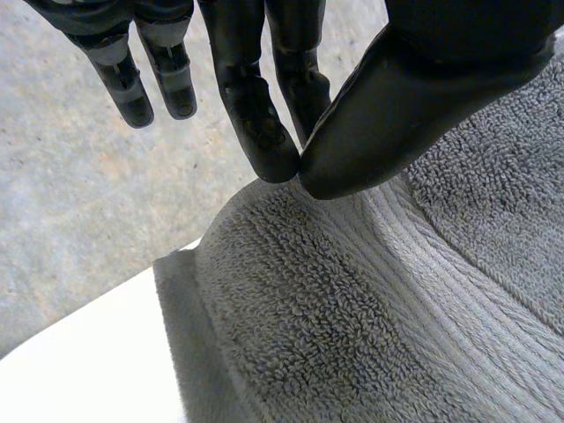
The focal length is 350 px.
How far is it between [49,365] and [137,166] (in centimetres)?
26.4

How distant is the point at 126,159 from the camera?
0.481 m

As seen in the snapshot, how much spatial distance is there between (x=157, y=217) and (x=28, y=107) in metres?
0.207

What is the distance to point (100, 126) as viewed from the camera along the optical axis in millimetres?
463

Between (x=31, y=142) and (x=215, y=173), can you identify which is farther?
(x=215, y=173)

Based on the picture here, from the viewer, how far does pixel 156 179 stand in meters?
0.500

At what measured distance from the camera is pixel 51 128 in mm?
440

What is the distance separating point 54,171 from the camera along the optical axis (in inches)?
17.61

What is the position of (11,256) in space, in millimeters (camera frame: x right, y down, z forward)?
(-349, 55, 440)

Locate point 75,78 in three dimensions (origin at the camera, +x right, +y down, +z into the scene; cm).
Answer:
(-26.9, -17.6, 44.4)

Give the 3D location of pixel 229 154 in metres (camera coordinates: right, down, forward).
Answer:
(-0.083, -0.093, 0.540)

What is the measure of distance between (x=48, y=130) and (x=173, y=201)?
179 mm

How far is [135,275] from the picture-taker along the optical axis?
19.85 inches

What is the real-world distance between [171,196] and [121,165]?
0.262 feet

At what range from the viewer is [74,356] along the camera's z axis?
1.155 ft

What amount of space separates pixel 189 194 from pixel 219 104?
14.4 centimetres

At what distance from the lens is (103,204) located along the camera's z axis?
1.561ft

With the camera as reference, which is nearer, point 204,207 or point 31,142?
point 31,142

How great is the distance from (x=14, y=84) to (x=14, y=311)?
0.948 ft

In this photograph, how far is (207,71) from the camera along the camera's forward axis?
51.0 cm
